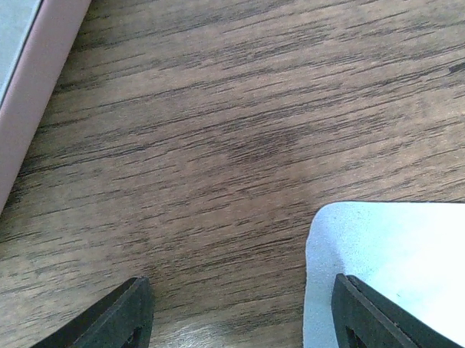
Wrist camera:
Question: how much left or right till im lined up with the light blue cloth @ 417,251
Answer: Around 6 centimetres right.

